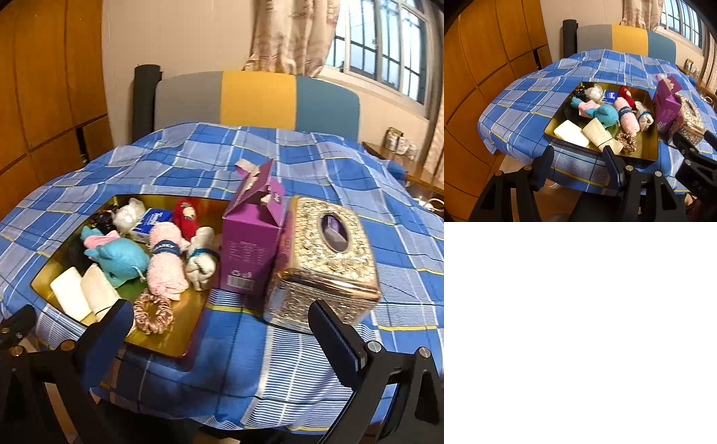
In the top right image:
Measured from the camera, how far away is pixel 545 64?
4.034ft

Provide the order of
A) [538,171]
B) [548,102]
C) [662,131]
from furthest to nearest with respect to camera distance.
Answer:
[548,102]
[662,131]
[538,171]

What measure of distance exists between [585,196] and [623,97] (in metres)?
0.345

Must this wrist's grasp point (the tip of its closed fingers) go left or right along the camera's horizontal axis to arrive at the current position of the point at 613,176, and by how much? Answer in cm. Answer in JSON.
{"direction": "right", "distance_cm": 2.9}

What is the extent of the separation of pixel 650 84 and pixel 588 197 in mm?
567

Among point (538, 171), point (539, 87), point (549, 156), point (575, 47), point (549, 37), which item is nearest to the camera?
point (538, 171)

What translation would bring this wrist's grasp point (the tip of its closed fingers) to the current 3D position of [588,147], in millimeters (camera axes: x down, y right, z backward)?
(38, 27, -130)

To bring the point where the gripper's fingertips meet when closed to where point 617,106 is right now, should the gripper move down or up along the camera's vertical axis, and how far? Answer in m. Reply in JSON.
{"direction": "up", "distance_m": 0.073}

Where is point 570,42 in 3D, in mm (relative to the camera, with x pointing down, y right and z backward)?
(-892, -97, -985)

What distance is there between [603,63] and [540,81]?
0.432 metres

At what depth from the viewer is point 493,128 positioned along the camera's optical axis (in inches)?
14.54

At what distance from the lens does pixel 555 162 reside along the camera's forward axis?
25.1 centimetres

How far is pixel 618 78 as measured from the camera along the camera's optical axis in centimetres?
49.8

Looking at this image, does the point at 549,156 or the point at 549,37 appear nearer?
the point at 549,156

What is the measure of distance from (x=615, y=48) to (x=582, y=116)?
0.922 meters

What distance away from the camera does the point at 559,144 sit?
0.280 meters

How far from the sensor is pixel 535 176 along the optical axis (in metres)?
0.067

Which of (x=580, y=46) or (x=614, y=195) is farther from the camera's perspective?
(x=580, y=46)

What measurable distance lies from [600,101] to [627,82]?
25.7cm

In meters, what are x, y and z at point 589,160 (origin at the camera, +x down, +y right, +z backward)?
(0.098, 0.027, -0.240)

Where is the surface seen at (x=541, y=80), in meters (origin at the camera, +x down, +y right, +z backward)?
(-0.245, -0.234, -0.604)

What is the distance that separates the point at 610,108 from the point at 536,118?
260 millimetres

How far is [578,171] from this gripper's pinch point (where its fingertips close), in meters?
0.136

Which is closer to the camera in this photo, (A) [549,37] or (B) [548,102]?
(B) [548,102]

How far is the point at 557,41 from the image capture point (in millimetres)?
1155

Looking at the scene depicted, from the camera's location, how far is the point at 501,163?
31.18 inches

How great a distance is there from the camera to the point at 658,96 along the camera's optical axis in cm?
23.2
